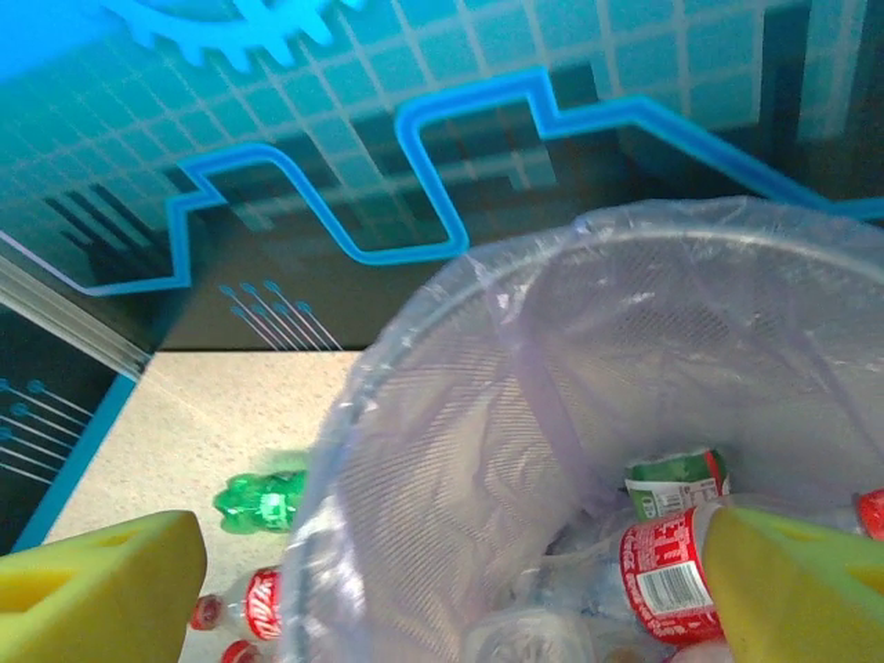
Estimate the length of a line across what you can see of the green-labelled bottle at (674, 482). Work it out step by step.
Real size: about 6.0 cm
Opposite edges: (629, 494), (725, 470)
Size in pixels = sqrt((725 - 629)^2 + (494 - 470)^2) = 99 px
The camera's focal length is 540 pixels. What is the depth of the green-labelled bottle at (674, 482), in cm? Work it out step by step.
Distance = focal length * real size / size in pixels = 540 * 6.0 / 99 = 32.7 cm
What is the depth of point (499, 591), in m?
0.37
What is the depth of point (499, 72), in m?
0.34
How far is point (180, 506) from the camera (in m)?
0.65
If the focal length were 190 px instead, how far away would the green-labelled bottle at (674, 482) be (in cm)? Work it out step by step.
Distance = focal length * real size / size in pixels = 190 * 6.0 / 99 = 11.5 cm
